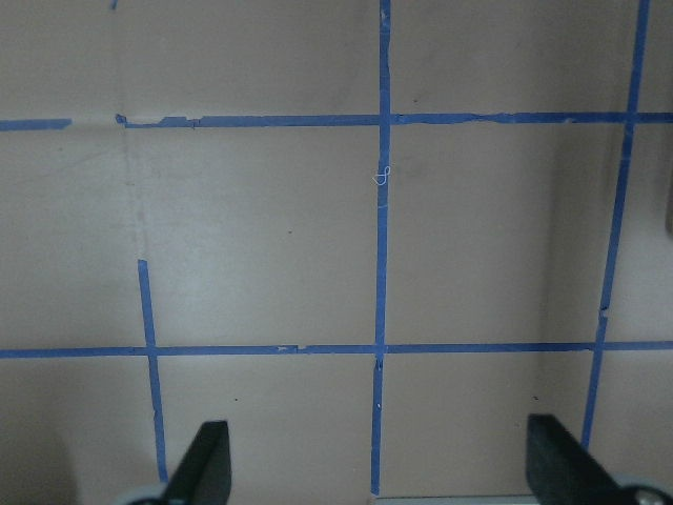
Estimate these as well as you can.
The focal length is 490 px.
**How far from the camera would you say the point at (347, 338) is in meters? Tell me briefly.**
I'd estimate 0.523 metres.

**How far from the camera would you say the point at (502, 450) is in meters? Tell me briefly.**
I'd estimate 0.559 metres.

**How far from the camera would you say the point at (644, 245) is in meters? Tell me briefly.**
I'd estimate 0.500 metres.

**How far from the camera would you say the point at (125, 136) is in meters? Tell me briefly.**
I'd estimate 0.470 metres.

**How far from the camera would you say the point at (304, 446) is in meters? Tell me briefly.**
I'd estimate 0.555 metres.

